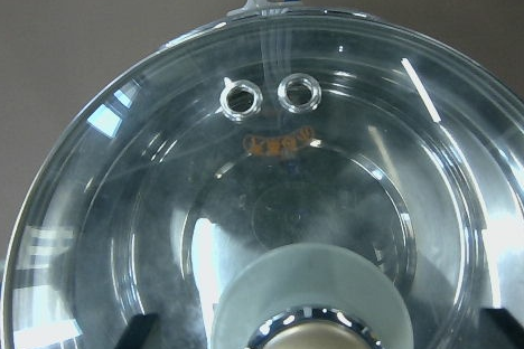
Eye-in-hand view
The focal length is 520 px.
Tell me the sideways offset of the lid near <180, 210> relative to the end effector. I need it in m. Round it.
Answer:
0.06 m left
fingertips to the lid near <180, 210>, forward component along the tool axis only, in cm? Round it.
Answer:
12 cm
